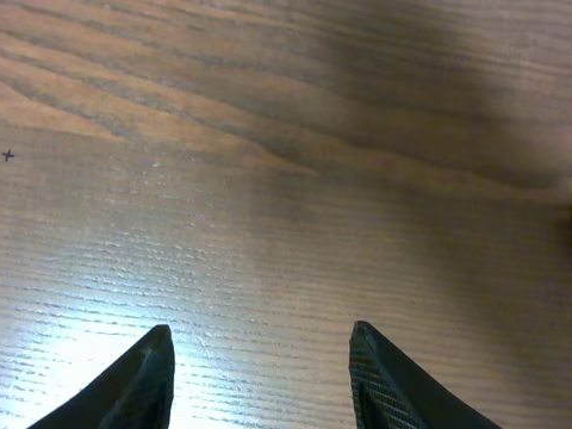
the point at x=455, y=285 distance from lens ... 0.223 meters
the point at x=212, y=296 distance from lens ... 0.200 meters
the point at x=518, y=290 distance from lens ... 0.229 meters
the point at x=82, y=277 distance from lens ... 0.189 meters
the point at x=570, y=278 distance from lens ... 0.235 meters
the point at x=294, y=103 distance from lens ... 0.213 meters
